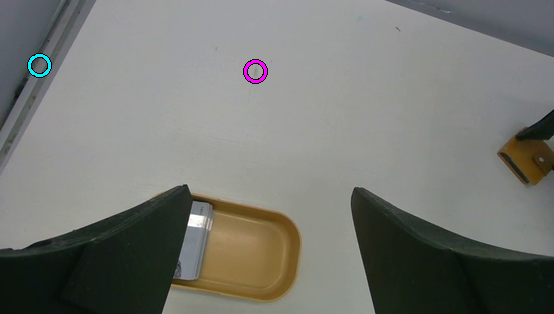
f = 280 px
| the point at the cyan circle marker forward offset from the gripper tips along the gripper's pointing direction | 26.8 centimetres |
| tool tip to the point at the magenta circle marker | 34.7 centimetres |
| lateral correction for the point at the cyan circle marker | left |
